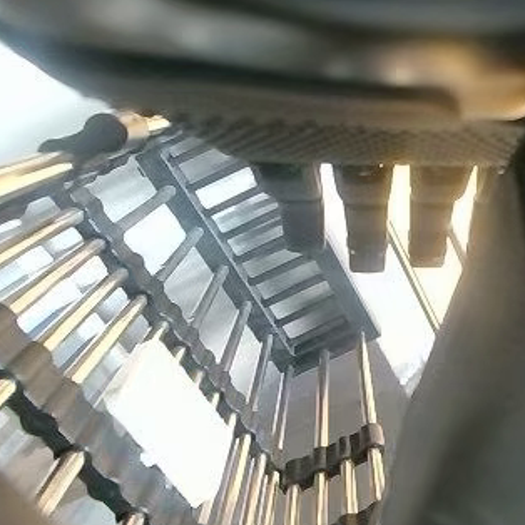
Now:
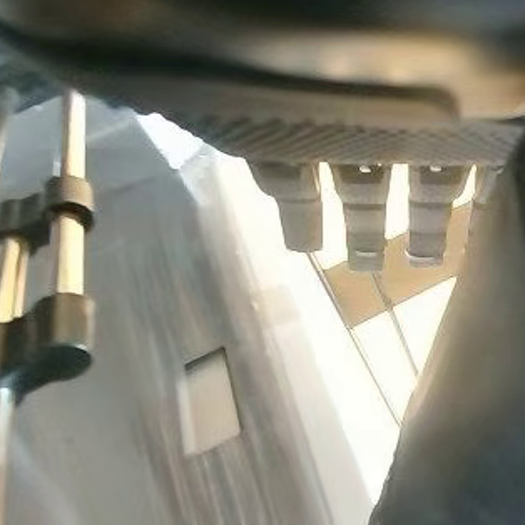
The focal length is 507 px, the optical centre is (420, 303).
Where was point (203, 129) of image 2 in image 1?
on the gripper
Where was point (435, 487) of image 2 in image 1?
on the gripper
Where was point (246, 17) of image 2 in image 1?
on the gripper
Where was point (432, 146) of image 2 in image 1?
on the gripper
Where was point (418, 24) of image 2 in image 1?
on the gripper
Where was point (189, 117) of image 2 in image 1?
on the gripper
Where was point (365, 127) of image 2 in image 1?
on the gripper
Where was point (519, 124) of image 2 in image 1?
on the gripper
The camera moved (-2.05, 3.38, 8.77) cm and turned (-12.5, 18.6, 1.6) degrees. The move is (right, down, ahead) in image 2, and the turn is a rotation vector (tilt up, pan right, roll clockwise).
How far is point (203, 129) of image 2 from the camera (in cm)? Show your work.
In image 1: it moves with the camera, so can't triangulate
Depth ≈ 7.2 cm
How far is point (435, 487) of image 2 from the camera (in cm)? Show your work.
In image 1: it moves with the camera, so can't triangulate
Depth ≈ 6.9 cm
